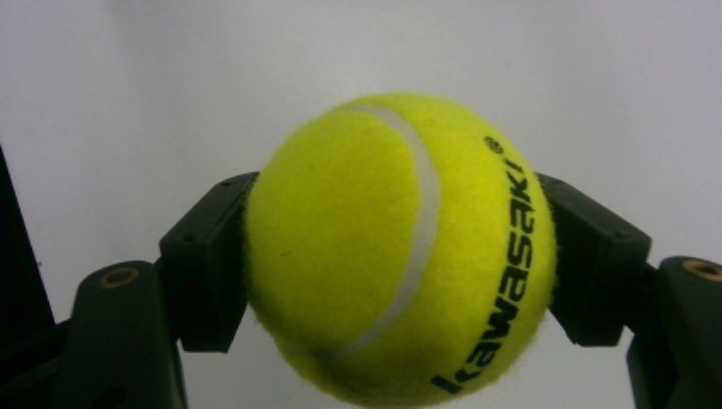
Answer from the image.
[request] How far away does the surface at x=658, y=355 sit from the point where this was shot, in m?
[reply] Roughly 0.066 meters.
[request] Give the depth of the surface at x=535, y=316 relative to the camera. Use m.
[reply] Roughly 0.071 meters.
[request] Where in the image can you see a fuzzy yellow-green tennis ball?
[reply] x=401, y=247
